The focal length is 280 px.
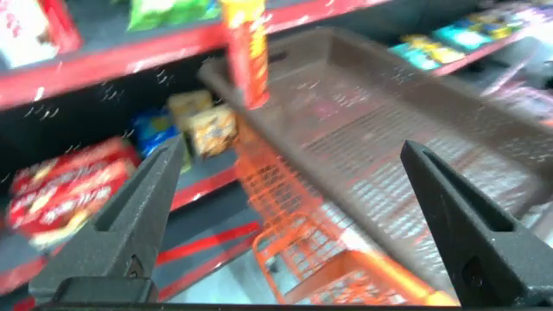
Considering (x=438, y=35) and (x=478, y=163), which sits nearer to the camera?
(x=478, y=163)

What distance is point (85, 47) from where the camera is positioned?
0.449 meters

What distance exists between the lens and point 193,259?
103.5 cm

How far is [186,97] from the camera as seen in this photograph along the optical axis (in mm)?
798

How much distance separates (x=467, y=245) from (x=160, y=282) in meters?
1.091

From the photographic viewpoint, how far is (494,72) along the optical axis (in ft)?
6.894

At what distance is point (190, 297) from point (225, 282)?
0.434 ft

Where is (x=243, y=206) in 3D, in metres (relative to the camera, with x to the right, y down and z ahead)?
(-0.127, 0.214, 1.141)

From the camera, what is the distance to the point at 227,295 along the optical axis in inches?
40.97

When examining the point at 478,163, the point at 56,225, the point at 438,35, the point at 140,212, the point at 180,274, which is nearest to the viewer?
the point at 140,212

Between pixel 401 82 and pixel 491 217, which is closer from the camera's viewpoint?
pixel 491 217

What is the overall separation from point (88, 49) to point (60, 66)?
4.9 cm

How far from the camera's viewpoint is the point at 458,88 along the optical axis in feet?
1.667

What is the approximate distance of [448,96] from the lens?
0.526 metres

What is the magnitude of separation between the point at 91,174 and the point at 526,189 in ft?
2.823

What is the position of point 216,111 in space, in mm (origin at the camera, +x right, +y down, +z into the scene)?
(-157, -117, 760)

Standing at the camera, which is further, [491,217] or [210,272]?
[210,272]

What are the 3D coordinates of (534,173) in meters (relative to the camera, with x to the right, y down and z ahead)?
(0.423, 0.031, 0.452)

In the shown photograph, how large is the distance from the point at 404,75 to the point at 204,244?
87.0 centimetres

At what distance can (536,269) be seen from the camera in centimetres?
6.4

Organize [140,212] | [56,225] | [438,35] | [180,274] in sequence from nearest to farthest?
[140,212] → [56,225] → [180,274] → [438,35]

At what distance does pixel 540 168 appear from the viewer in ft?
1.465
